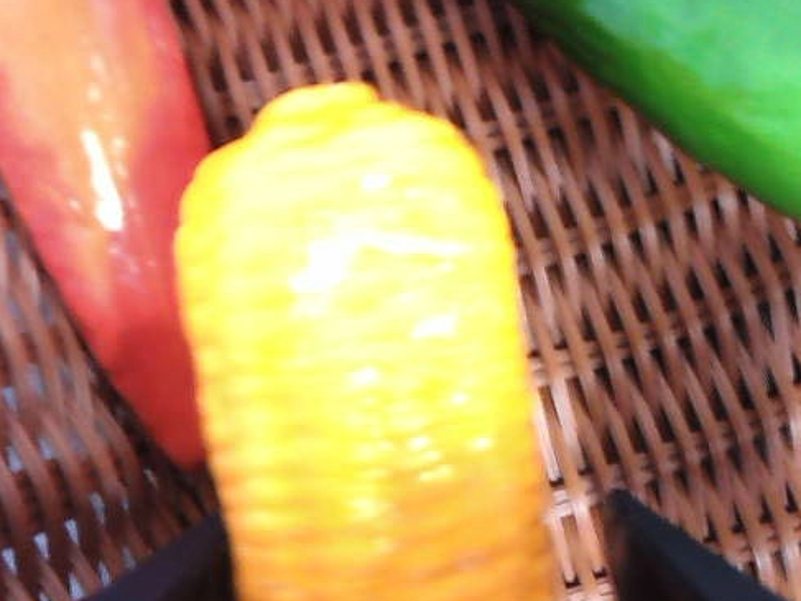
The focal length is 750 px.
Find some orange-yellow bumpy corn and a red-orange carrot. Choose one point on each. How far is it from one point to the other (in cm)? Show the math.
Orange-yellow bumpy corn: at (370, 432), depth ≈ 9.2 cm
Red-orange carrot: at (74, 152), depth ≈ 11.1 cm
Offset in the image plane ≈ 6.0 cm
Depth offset = 11.1 - 9.2 = 1.9 cm
Straight-line distance = sqrt(offset in the image plane^2 + depth offset^2) = sqrt(6.0^2 + 1.9^2) = 6.3 cm
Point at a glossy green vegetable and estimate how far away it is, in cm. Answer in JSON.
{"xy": [732, 69], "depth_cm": 11.0}
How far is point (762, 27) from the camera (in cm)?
10.8
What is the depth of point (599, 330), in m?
0.14
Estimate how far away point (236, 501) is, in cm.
9.9
